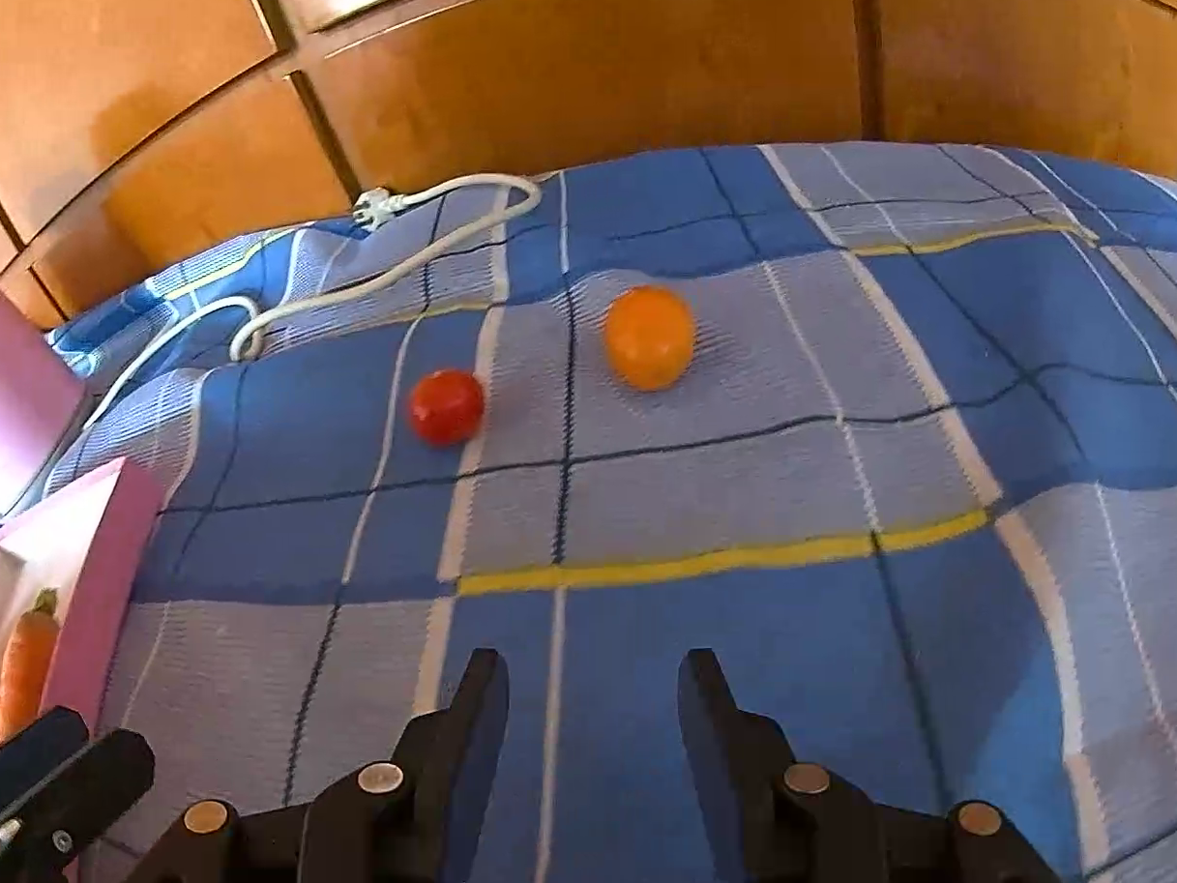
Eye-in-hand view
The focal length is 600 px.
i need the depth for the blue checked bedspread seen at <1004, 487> roughly 14.7 cm
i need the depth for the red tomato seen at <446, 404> roughly 20.6 cm
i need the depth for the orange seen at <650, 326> roughly 19.7 cm
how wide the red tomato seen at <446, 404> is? roughly 2.8 cm
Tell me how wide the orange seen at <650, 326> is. roughly 3.2 cm
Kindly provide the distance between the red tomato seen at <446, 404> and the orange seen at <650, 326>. roughly 7.7 cm
